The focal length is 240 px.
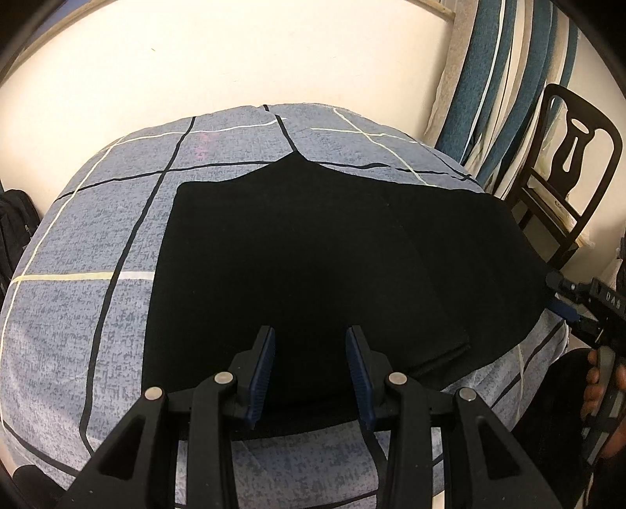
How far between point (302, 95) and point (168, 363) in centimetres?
67.2

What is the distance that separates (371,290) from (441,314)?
0.177 feet

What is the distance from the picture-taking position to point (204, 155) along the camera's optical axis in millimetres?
260

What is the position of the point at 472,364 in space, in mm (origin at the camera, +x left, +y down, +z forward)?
(-111, 65, 128)

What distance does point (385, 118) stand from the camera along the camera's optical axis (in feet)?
2.016

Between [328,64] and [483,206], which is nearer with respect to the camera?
[483,206]

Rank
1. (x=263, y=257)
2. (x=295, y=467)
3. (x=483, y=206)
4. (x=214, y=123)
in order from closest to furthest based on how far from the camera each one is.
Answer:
1. (x=295, y=467)
2. (x=263, y=257)
3. (x=483, y=206)
4. (x=214, y=123)

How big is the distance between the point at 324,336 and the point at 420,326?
0.208ft

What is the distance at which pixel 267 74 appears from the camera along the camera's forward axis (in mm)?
461

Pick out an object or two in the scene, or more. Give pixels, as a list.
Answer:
- bed (78, 255)

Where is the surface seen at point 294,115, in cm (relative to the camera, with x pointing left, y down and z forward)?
(2.9, -28.9, 38.7)

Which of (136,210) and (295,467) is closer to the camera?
(295,467)

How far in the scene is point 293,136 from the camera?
319mm

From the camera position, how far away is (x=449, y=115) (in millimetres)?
495

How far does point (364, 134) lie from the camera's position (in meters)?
0.391

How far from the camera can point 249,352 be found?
0.095 meters

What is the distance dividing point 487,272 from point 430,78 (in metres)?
0.721

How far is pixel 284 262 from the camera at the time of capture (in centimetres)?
15.2
